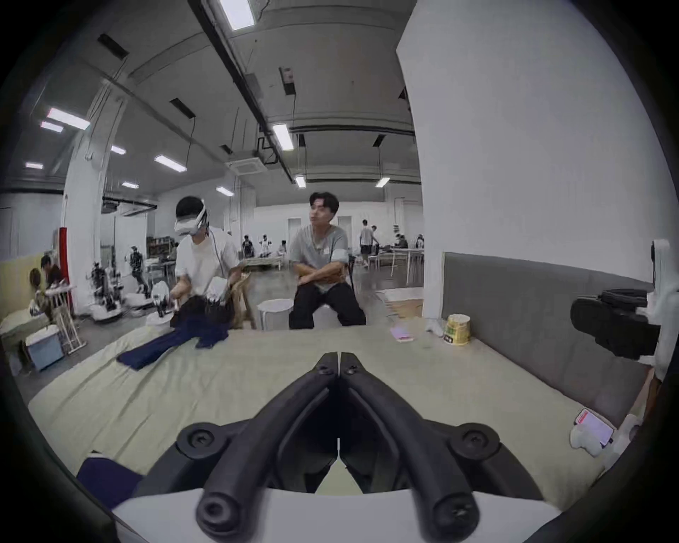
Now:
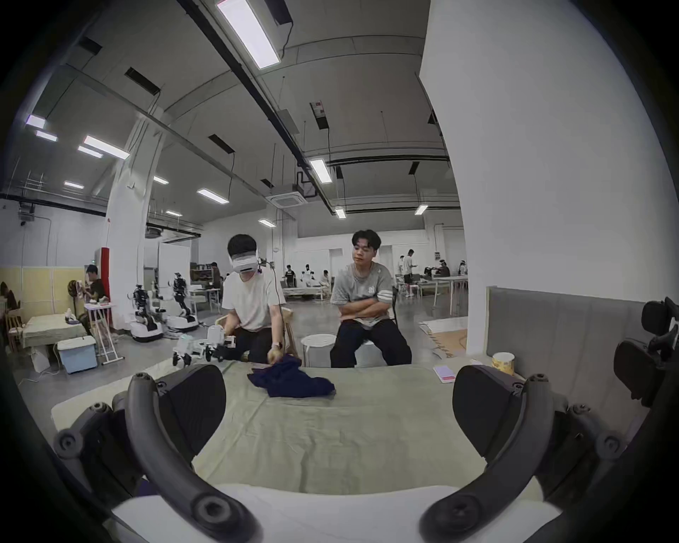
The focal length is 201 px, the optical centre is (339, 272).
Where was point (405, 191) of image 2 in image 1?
[368, 163]
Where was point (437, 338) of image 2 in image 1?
[393, 306]
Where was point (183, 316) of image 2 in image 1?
[141, 292]
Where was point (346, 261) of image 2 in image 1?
[304, 230]
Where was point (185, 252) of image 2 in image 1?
[142, 225]
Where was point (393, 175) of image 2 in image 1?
[357, 146]
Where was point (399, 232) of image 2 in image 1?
[359, 204]
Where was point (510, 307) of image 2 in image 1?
[465, 272]
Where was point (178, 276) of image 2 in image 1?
[135, 250]
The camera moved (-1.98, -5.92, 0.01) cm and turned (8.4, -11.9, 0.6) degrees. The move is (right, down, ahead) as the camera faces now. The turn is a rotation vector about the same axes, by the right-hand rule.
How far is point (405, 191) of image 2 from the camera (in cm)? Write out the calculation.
Same point in image 1: (368, 163)
Lens distortion: too large to triangulate
Estimated depth ≈ 919.2 cm
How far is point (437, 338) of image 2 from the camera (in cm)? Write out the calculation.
Same point in image 1: (393, 306)
Lens distortion: too large to triangulate
Estimated depth ≈ 242.6 cm
